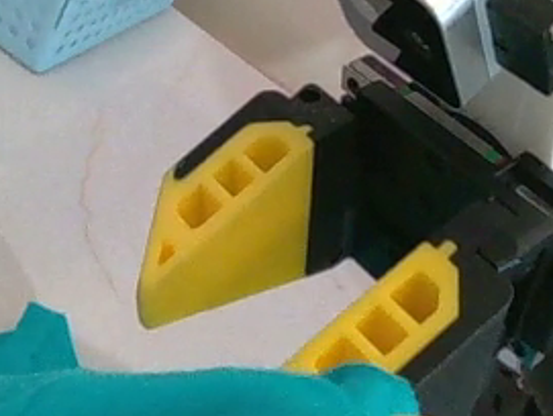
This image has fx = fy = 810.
Is pixel (292, 21) less than 200 centimetres away from where the picture was taken?
[a] No
[b] Yes
Answer: b
What's the depth of pixel (445, 264) in this frame?
[a] 18 centimetres
[b] 12 centimetres
Answer: a
Camera-to-pixel (476, 257) range?
[a] 18 centimetres
[b] 39 centimetres
[c] 171 centimetres
[d] 81 centimetres
Answer: a
is the camera less than 10 centimetres away from pixel (394, 178)
[a] Yes
[b] No
Answer: b
please estimate depth for pixel (11, 143)
[a] 83 centimetres
[b] 55 centimetres
Answer: b
Estimate, in the real 3D scene, the distance from pixel (445, 264) to pixel (11, 143).
[a] 10 centimetres
[b] 20 centimetres
[c] 5 centimetres
[d] 43 centimetres
Answer: d
Work out how far pixel (133, 361) is from the camera's viewpoint.
[a] 73 centimetres
[b] 48 centimetres
Answer: b
Camera distance of pixel (111, 325)?
[a] 49 centimetres
[b] 34 centimetres
[c] 23 centimetres
Answer: a
